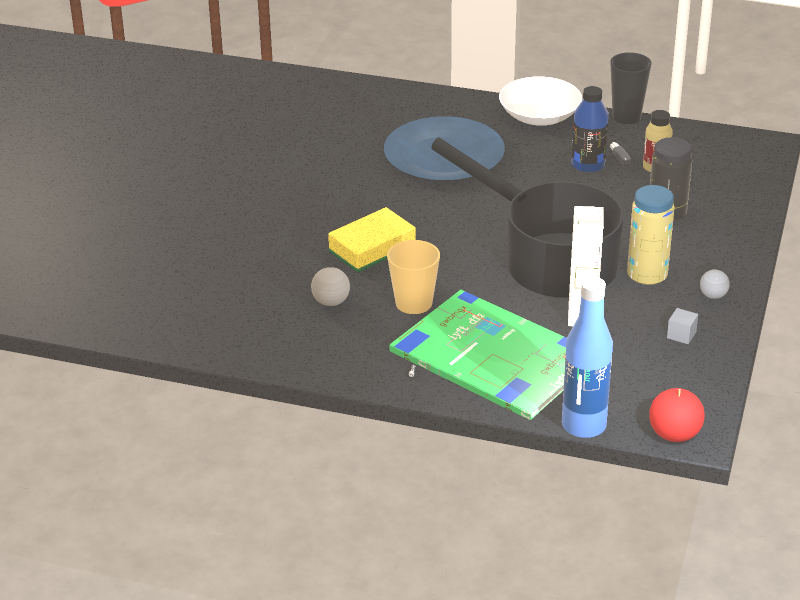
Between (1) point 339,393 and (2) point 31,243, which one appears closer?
(1) point 339,393

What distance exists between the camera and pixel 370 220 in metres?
2.680

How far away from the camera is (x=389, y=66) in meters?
4.830

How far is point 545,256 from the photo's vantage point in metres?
2.536

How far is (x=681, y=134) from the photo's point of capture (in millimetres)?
2938

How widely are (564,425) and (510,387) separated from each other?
0.101 metres

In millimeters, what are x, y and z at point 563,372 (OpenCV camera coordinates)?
(226, 100, 2417)

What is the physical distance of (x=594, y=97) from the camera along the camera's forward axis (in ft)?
9.117

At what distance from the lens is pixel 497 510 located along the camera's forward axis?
11.193 feet

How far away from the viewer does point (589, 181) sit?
9.269 feet

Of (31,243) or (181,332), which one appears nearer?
(181,332)

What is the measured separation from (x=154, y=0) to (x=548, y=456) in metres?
2.266

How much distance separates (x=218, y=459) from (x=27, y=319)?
3.447 ft

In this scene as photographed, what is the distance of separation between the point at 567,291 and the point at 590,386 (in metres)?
0.321

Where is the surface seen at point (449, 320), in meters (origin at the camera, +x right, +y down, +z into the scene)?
(0.071, 0.029, 2.514)

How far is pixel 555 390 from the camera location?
2386 millimetres

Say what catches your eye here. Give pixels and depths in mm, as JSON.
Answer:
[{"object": "jar", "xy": [673, 171], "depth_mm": 2667}, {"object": "ball", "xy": [714, 284], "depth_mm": 2540}]
